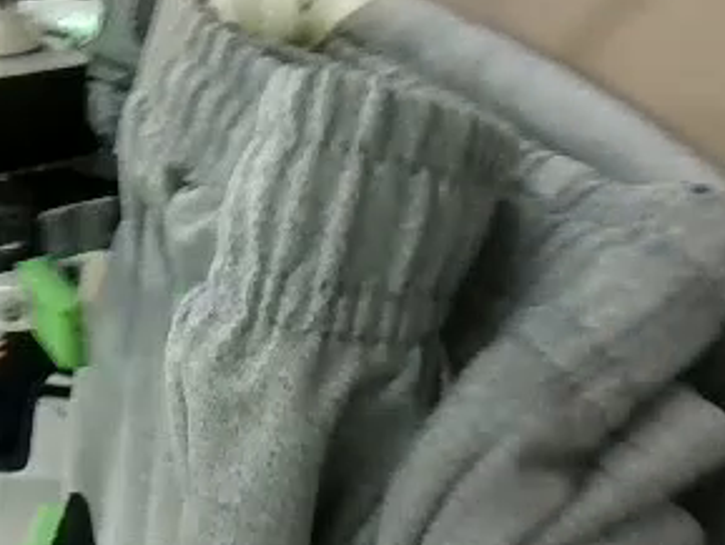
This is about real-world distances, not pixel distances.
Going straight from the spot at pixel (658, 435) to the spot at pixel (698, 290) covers 2 cm.
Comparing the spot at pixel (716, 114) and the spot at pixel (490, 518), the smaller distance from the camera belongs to the spot at pixel (490, 518).
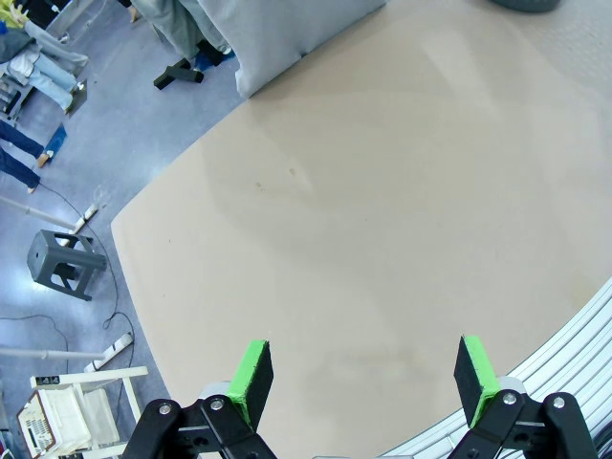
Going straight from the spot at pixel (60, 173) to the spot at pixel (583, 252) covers 318 cm.
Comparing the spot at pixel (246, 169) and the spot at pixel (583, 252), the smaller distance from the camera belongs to the spot at pixel (583, 252).
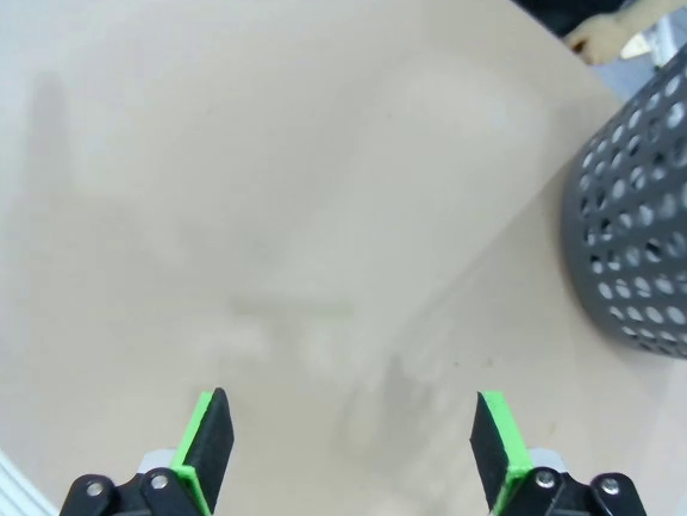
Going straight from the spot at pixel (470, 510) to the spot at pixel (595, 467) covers 12 cm.
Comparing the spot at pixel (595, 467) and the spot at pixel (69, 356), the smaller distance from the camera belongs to the spot at pixel (69, 356).
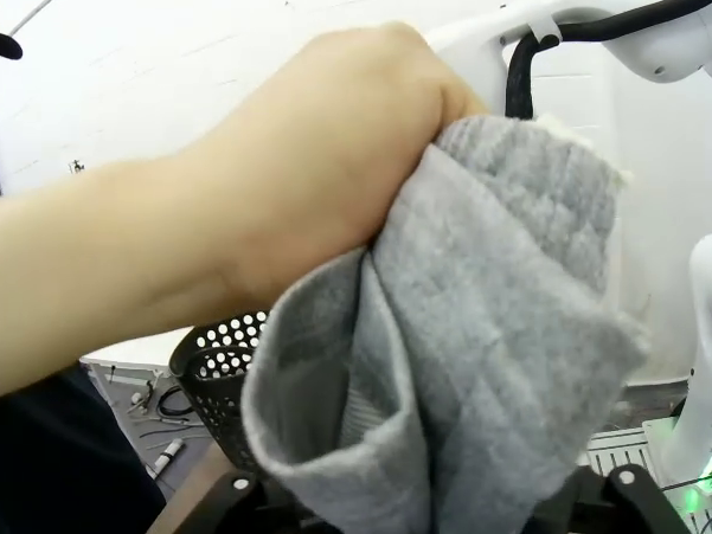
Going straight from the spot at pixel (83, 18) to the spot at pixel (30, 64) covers 61 cm.
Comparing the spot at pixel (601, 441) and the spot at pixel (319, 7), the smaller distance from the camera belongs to the spot at pixel (601, 441).
